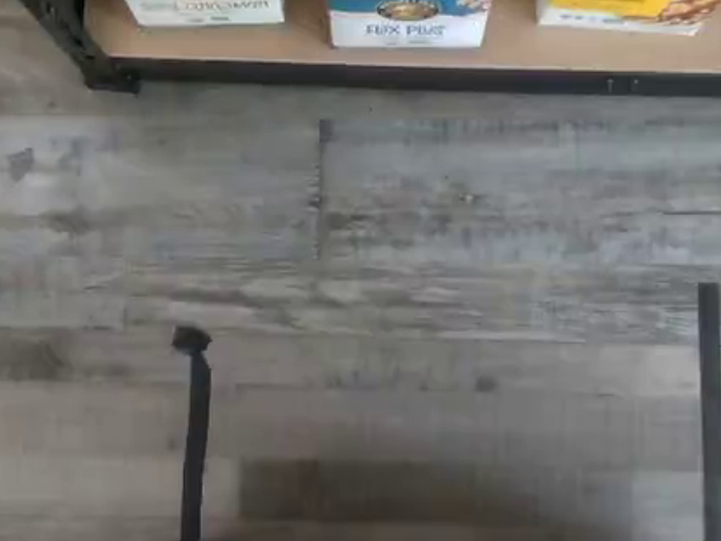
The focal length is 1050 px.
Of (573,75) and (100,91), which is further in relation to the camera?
(100,91)

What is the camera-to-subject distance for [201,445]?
0.950 m

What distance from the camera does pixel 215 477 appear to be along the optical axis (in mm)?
946

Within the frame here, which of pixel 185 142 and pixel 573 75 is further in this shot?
pixel 185 142

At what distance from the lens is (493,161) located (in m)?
0.971

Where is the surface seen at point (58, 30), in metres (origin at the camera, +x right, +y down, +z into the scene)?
(-0.238, -0.188, 0.841)

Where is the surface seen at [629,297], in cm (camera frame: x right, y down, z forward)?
(24.1, 2.5, 95.2)

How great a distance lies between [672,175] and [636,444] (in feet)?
0.800

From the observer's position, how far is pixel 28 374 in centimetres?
96.2

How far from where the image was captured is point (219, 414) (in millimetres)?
952

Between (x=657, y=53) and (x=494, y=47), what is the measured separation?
0.443 feet

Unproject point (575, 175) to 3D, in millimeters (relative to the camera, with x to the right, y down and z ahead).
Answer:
(194, -86, 968)

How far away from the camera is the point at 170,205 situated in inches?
38.39

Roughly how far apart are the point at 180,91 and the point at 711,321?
0.526m

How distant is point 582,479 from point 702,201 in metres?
0.271

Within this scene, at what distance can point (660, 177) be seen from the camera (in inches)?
38.04

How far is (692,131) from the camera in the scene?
0.972 meters

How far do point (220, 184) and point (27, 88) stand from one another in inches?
8.08

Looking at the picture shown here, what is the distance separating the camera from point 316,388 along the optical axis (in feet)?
3.120

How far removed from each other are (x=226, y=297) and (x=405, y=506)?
251mm
